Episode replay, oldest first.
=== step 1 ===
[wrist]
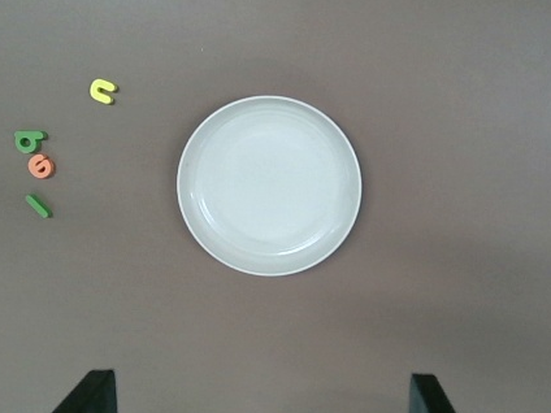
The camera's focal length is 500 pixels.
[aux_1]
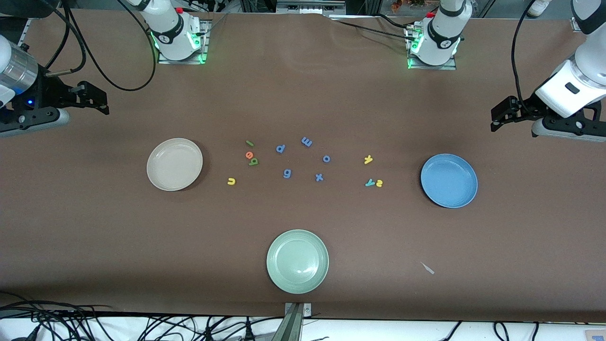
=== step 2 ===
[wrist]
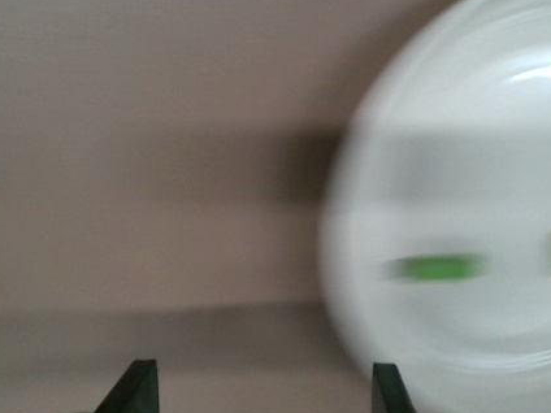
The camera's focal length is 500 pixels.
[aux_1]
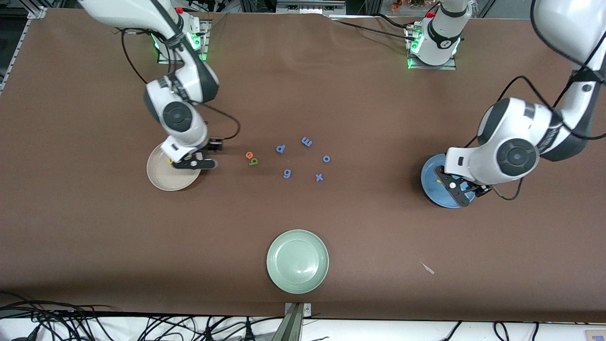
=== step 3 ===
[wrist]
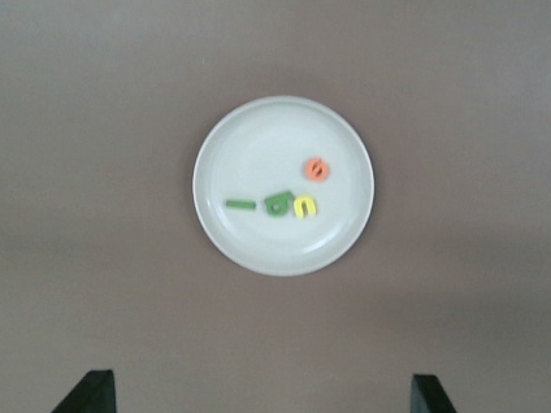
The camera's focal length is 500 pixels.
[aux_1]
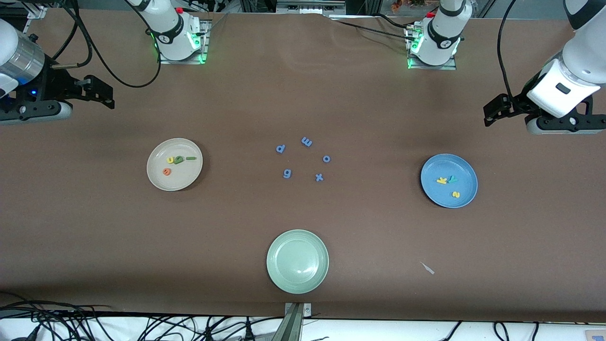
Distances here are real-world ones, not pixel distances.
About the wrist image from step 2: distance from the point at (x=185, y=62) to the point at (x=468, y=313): 16.4 cm
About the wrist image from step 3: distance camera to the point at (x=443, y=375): 61.7 cm
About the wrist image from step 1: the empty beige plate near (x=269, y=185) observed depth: 56.2 cm
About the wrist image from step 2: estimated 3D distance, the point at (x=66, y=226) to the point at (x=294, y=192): 9.2 cm
